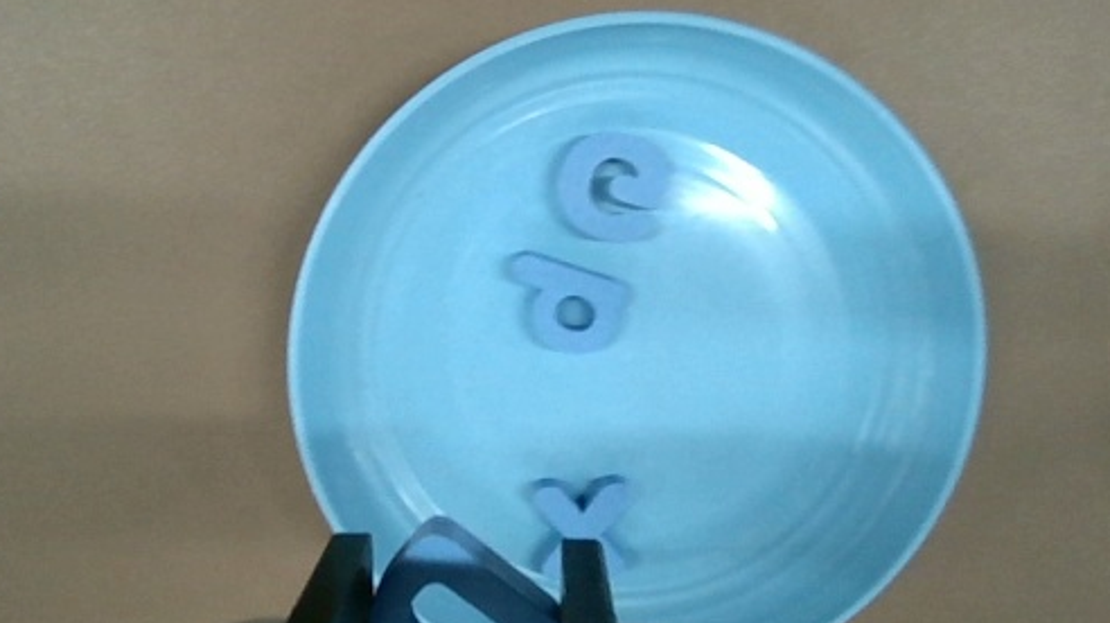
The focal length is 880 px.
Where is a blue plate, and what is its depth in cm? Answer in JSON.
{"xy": [779, 384], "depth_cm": 27.3}
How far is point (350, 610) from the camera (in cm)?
14.0
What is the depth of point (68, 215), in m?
0.263
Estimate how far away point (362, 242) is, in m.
0.250
